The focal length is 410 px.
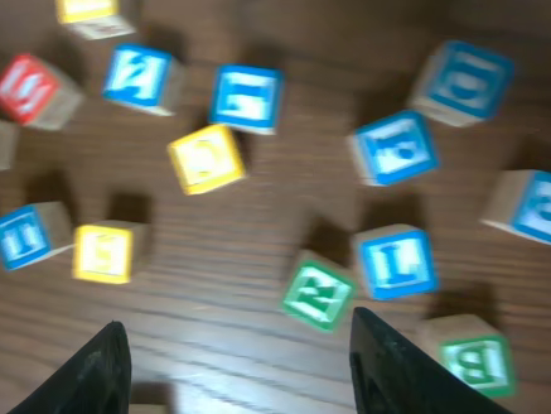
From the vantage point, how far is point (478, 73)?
0.667 feet

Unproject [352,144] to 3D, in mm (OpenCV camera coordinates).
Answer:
(41, -34, 230)

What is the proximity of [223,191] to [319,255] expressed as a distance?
6.7 cm

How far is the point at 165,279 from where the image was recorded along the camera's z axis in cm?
24.7

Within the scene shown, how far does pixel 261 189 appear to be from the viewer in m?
0.241

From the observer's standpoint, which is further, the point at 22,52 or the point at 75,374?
the point at 22,52

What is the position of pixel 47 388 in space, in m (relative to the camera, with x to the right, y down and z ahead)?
(-0.036, 0.028, 0.060)

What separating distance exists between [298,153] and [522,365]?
0.557 feet

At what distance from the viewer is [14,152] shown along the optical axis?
246 mm

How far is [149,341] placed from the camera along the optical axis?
0.250m

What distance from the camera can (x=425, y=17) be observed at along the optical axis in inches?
9.15

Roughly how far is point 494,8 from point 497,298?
15.7 cm

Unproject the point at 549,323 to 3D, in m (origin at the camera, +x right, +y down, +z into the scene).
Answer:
(0.147, 0.063, 0.240)

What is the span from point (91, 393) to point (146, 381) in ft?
0.673

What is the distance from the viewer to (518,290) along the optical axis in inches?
9.43

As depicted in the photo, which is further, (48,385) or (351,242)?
(351,242)

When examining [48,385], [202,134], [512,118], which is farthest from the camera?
[512,118]

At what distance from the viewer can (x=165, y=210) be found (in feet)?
0.801

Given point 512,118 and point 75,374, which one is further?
point 512,118

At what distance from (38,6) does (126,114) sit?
0.091 metres

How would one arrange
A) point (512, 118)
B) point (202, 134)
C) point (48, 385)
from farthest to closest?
point (512, 118), point (202, 134), point (48, 385)

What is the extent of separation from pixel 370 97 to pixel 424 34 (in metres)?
0.044

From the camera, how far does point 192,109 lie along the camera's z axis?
0.240 m
